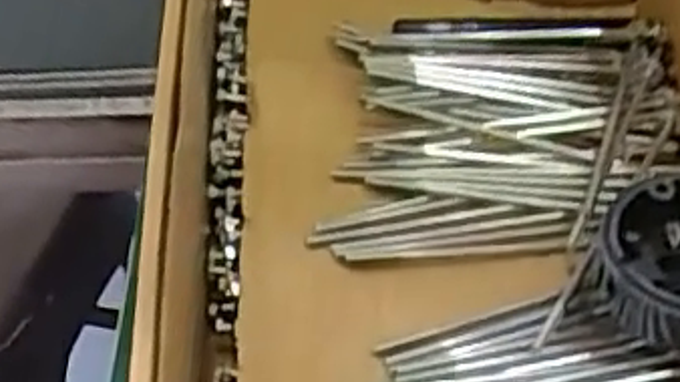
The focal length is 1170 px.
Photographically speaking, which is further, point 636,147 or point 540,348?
point 636,147

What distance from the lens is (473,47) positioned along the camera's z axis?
23.81 inches

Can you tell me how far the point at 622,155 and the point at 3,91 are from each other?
1.149 ft

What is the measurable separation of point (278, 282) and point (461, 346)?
0.277ft

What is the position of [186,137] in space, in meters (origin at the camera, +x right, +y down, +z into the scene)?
(-0.073, -0.025, 0.552)

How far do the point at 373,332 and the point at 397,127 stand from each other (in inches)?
4.14

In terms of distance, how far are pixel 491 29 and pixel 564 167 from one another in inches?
3.85

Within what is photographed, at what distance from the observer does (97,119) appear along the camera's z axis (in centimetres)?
65.3

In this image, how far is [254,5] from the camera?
2.092ft

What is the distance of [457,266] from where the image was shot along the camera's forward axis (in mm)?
509

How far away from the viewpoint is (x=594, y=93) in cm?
59.2

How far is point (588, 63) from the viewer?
61.4 centimetres

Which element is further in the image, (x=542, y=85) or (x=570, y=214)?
(x=542, y=85)

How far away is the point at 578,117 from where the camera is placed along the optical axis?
57.8 centimetres

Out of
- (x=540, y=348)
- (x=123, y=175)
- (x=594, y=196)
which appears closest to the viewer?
(x=540, y=348)

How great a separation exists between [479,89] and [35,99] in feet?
0.837

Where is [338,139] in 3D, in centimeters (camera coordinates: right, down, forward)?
(-0.1, -2.4, 55.4)

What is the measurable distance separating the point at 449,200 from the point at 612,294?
89 mm

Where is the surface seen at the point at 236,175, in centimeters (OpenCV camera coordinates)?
(-4.9, -0.7, 55.0)

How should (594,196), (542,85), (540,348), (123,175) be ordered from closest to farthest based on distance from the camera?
(540,348), (594,196), (542,85), (123,175)

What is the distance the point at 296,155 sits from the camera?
53.7cm

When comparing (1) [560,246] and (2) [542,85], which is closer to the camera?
(1) [560,246]

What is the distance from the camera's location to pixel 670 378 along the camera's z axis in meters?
0.469
